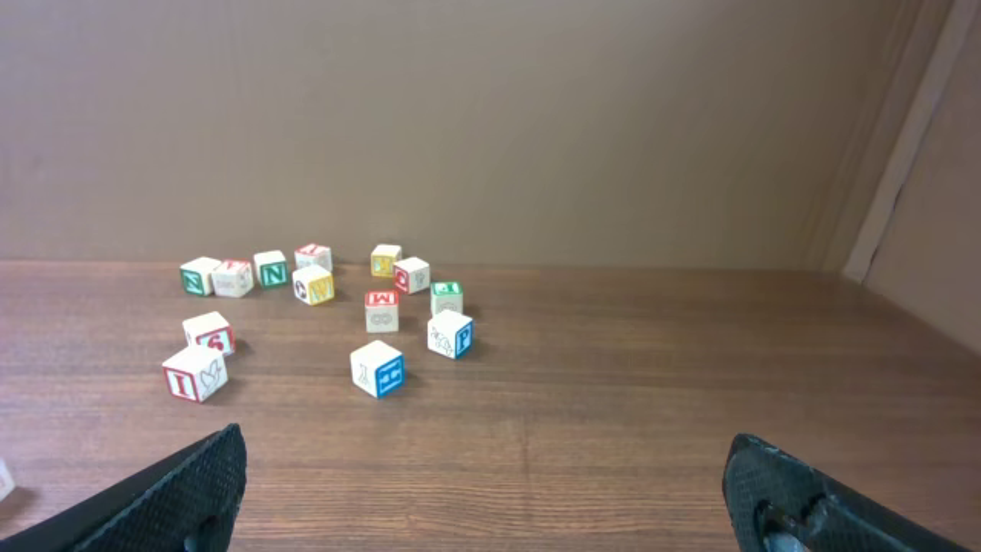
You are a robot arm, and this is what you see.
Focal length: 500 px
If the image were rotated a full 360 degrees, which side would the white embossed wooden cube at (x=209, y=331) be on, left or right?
Left

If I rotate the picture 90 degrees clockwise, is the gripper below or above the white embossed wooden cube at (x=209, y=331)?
Below

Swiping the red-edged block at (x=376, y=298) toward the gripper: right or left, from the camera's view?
Right

